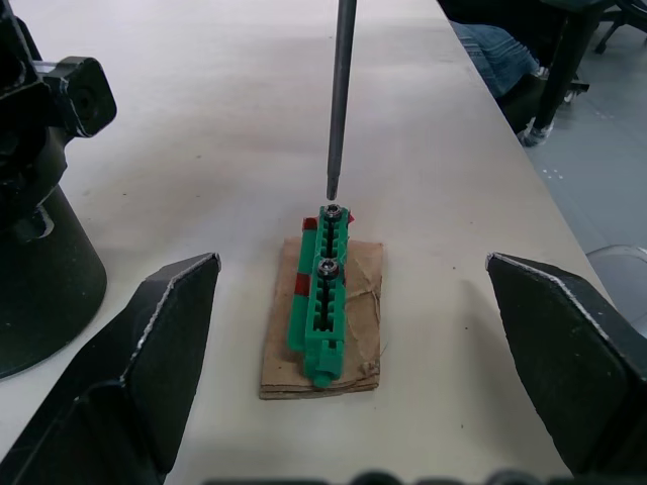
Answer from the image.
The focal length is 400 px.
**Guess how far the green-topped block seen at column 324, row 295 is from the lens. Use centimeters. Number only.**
9.9

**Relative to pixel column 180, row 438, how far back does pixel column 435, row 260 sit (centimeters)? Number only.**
4.1

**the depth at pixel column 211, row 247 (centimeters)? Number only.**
12.4

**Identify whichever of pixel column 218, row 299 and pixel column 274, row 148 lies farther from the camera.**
pixel column 274, row 148

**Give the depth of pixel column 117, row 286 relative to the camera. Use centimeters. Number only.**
11.4

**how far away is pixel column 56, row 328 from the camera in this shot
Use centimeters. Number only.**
9.7

